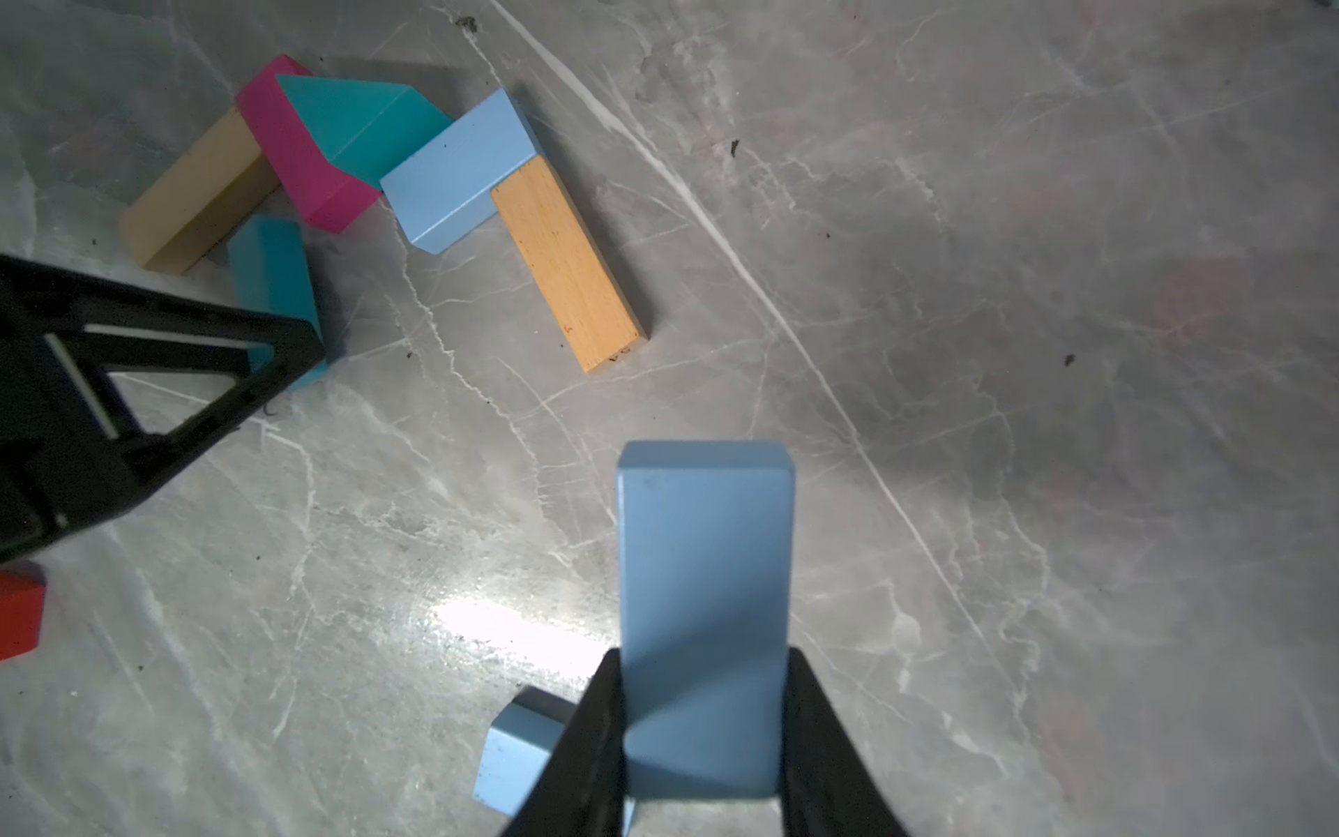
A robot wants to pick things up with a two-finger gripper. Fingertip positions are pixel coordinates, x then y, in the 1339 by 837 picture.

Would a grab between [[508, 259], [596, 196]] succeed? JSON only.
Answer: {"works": true}

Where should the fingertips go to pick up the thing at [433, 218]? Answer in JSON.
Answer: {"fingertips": [[509, 274], [606, 200]]}

